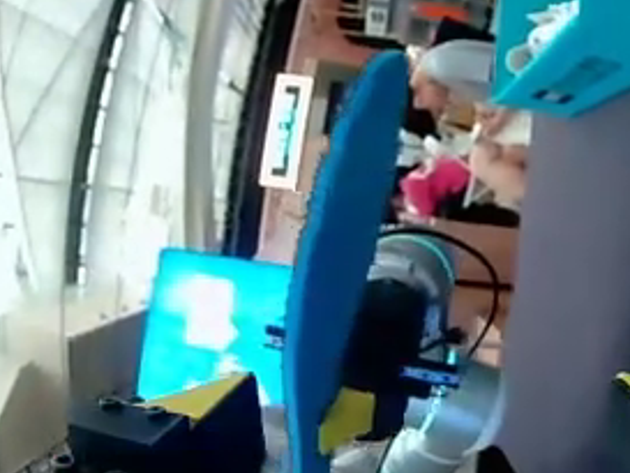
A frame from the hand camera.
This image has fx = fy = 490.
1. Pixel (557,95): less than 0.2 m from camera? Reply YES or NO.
NO.
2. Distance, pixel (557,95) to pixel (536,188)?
0.30 m.
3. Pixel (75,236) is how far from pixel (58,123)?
1.35 m.
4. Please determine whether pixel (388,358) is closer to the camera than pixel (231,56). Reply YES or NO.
YES.
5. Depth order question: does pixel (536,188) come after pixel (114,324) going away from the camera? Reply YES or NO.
NO.
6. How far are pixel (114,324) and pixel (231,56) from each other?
4.00 m.
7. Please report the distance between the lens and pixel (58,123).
5.14 m.
